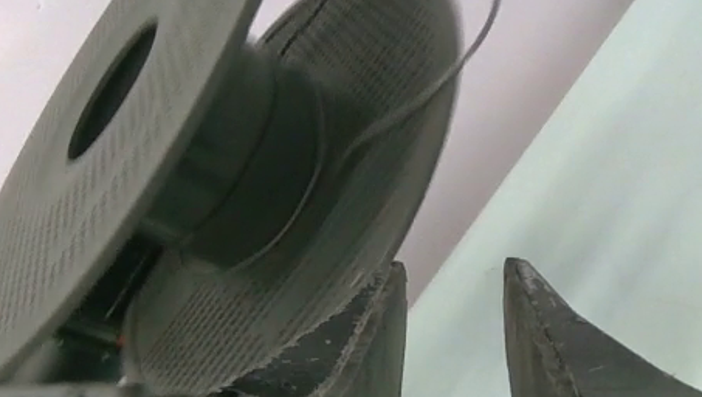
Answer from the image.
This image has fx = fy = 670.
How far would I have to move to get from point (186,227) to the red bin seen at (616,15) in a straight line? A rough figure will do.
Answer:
This image doesn't seem to have a red bin in it.
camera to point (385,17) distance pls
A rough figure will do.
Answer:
24 cm.
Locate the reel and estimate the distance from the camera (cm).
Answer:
(151,134), 18 cm
